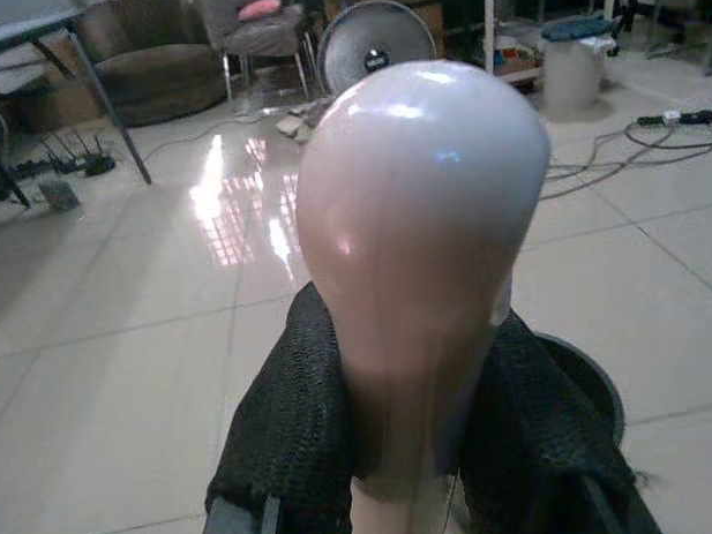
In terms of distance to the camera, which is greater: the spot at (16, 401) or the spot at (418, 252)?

The spot at (16, 401).

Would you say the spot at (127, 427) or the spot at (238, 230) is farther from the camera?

The spot at (238, 230).

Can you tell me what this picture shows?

A gripper with black textured fingers holds a glossy, pale, bulb-shaped object above a shiny tiled floor, with chairs, cables and assorted clutter in the background.

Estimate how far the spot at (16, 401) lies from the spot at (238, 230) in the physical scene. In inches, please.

27.1 in.

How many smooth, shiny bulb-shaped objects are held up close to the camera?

Just one

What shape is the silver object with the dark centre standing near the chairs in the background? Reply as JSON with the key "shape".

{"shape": "round"}

